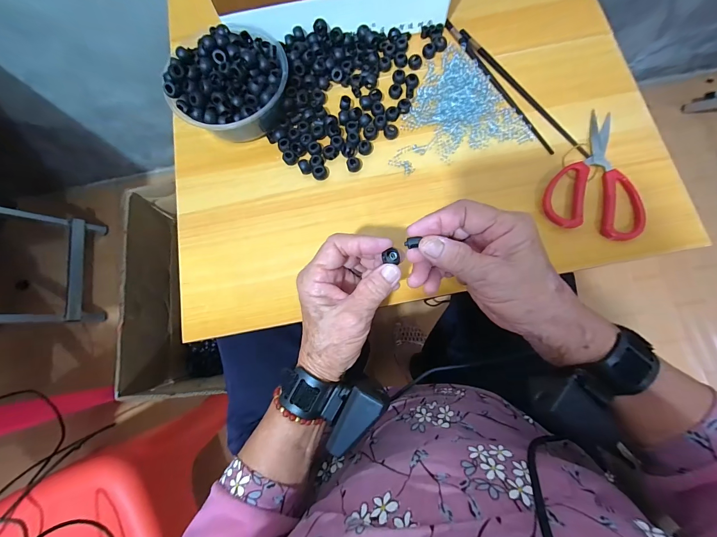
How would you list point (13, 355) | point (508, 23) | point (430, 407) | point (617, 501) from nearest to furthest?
point (617, 501)
point (430, 407)
point (508, 23)
point (13, 355)

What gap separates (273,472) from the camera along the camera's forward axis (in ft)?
0.84

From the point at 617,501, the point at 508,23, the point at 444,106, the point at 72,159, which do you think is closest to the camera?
the point at 617,501

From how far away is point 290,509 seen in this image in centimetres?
26.8

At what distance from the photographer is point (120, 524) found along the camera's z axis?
0.48 m

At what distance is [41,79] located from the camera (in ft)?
2.03

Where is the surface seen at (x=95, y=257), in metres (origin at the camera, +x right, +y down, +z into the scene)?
(-0.779, -0.032, 0.915)

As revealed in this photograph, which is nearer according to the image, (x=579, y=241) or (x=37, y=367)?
(x=579, y=241)

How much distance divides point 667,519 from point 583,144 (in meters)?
0.39

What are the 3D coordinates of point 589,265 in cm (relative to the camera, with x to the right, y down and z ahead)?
(27.0, -0.3, 36.0)

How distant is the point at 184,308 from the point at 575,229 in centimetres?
45.8

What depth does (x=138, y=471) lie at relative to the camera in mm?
515

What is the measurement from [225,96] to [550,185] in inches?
15.30

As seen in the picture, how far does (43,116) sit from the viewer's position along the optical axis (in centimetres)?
68.8

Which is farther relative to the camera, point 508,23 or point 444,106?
point 508,23

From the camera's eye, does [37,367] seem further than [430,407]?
Yes

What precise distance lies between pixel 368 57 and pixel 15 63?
0.69m

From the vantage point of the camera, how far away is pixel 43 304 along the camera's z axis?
0.90 meters

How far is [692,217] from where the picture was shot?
1.138 ft

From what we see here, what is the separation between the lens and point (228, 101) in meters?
0.35

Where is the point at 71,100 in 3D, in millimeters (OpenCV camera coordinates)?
(-629, -368, 676)

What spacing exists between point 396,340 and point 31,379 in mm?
1277

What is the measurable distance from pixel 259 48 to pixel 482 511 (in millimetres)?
497
